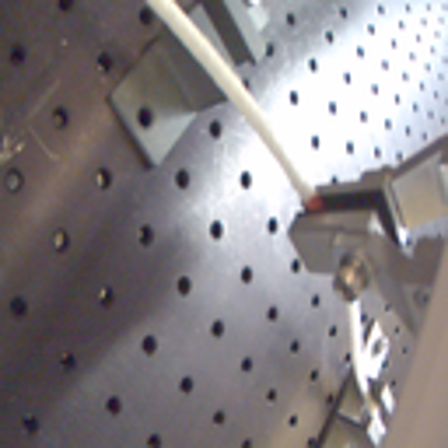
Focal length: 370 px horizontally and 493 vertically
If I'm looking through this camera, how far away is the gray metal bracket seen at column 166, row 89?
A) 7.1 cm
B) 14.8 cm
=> B) 14.8 cm
